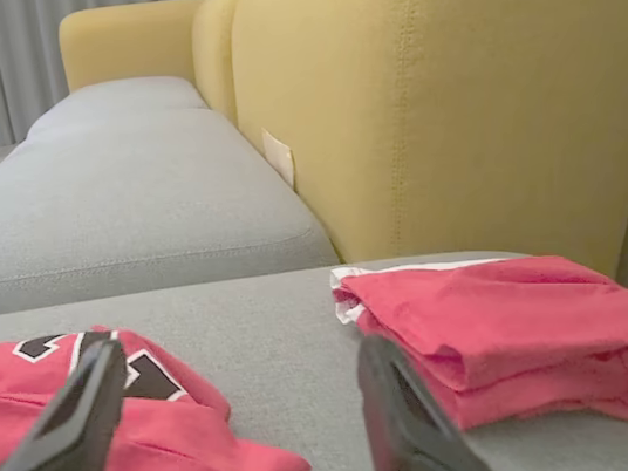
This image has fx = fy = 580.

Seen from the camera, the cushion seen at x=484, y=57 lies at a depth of 59.3 cm.
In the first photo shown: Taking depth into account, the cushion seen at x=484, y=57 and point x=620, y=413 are 39.3 cm apart.
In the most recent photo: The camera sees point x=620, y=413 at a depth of 29.1 cm.
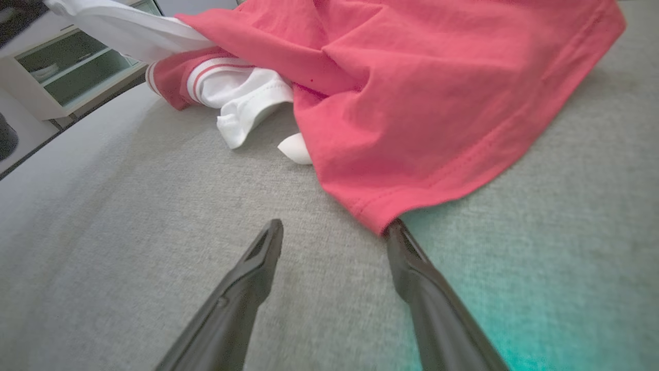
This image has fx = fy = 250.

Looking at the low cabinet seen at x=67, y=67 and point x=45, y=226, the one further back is the low cabinet seen at x=67, y=67.
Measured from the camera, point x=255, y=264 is 8.2 cm away.
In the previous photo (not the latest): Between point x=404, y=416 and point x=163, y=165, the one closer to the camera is point x=404, y=416.
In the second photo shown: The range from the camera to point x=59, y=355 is 11.9 cm.
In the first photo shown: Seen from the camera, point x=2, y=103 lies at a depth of 346.5 cm.
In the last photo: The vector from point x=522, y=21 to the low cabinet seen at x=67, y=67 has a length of 229.0 cm.
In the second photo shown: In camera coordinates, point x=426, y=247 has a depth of 9.5 cm.
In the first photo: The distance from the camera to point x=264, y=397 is 30.3 cm.
